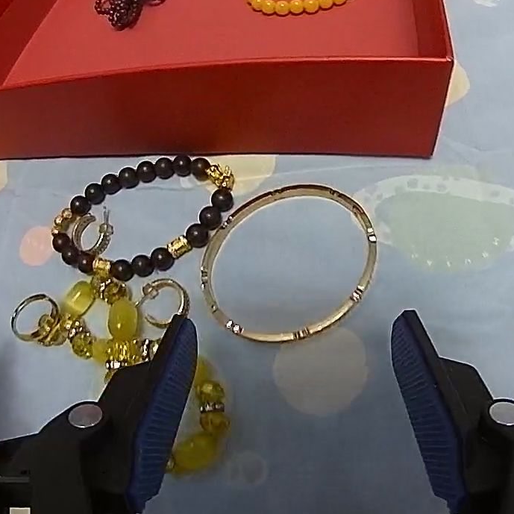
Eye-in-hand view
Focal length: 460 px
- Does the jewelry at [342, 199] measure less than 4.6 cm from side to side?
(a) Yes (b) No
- (b)
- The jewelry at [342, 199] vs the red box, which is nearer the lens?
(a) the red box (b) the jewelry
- (a)
